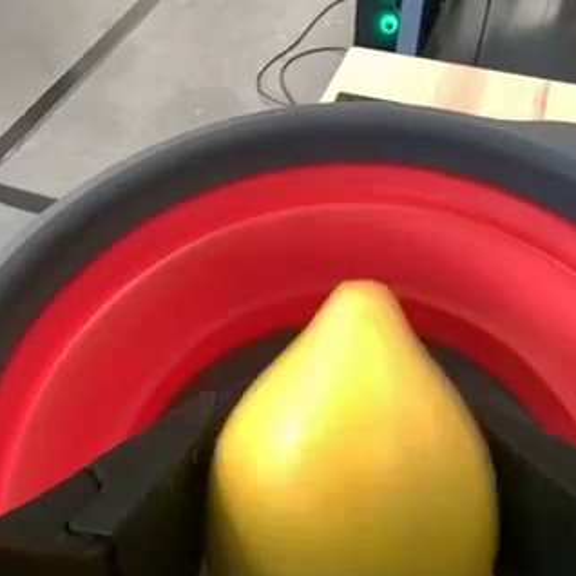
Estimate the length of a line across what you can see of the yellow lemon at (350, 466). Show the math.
Actual size ≈ 4.1 cm
Opposite edges: (211, 466), (491, 466)
Size in the image = 491 − 211 = 280 px
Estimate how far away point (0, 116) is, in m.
1.925
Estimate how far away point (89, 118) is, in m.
1.902
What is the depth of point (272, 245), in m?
0.167
